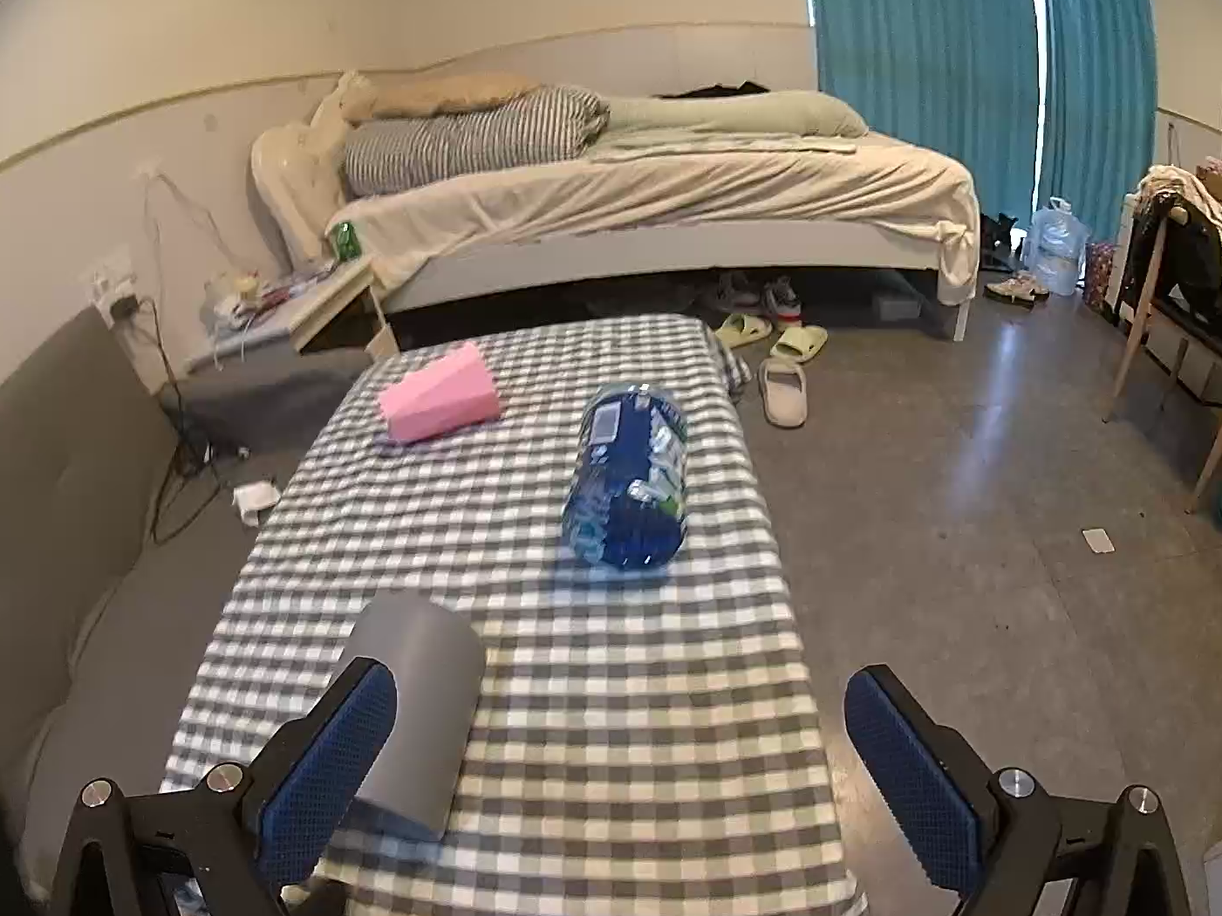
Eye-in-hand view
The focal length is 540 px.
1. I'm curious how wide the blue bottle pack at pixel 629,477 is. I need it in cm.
6.1 cm
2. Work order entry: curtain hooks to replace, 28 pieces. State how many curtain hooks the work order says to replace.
The work order says to replace 28 pieces.
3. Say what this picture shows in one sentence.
It shows a gripper above a cloth-covered surface with a few objects on it, in a bedroom with a bed and teal curtains.
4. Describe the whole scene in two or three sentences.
A gripper with two dark, blue-padded fingers reaches over a cloth-covered surface holding a grey cylinder, a blue-labelled bottle and a pink object. Behind it is a bed with rolled bedding, with shoes and slippers on the floor nearby. Teal curtains hang at the back, and a chair stands on the right.
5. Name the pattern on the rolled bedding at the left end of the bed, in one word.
Striped
